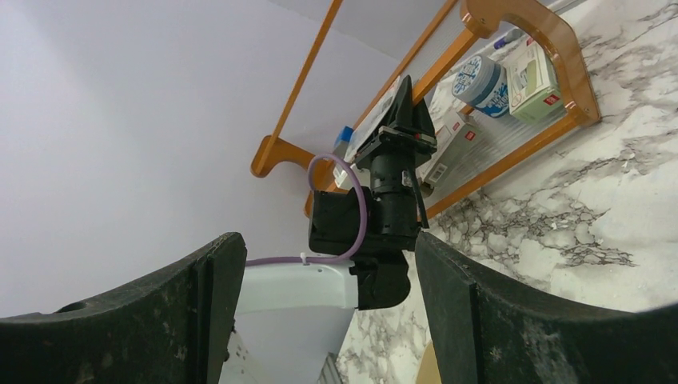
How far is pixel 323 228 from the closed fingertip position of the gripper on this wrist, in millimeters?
239

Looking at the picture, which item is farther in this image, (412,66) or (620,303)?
(412,66)

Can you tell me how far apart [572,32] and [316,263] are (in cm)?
41.4

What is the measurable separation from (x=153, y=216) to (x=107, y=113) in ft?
0.784

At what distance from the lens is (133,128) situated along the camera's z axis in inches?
29.26

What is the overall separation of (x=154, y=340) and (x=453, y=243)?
1.648 ft

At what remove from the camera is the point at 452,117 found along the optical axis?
0.612 meters

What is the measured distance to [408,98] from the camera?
16.59 inches

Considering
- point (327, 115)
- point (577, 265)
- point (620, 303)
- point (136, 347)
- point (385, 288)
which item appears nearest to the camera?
point (136, 347)

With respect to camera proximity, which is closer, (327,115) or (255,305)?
(255,305)

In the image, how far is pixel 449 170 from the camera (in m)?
0.611

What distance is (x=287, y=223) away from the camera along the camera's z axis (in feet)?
2.680

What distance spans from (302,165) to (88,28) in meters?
0.532

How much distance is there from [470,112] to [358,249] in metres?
0.360

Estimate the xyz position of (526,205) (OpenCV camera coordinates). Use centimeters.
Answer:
(22.4, 1.3, 41.6)

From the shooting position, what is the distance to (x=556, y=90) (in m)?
0.372

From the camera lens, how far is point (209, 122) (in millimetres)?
775

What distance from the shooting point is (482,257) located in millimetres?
456

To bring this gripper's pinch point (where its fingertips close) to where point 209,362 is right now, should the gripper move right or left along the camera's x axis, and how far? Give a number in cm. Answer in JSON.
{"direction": "left", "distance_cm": 3.6}

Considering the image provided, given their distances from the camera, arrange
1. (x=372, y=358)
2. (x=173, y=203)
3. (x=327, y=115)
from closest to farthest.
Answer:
(x=372, y=358) → (x=173, y=203) → (x=327, y=115)

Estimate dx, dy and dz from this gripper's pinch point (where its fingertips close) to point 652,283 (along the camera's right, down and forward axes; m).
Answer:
(0.244, 0.050, 0.114)

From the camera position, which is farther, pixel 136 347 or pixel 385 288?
pixel 385 288

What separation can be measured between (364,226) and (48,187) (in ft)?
2.347

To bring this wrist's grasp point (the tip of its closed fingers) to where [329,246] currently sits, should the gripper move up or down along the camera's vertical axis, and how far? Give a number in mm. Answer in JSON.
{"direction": "down", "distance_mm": 42}

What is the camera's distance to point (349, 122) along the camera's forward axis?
0.841 m

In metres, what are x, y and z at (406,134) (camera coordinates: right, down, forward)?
(0.078, -0.071, 0.412)

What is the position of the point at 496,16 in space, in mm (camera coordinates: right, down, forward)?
(155, -177, 343)
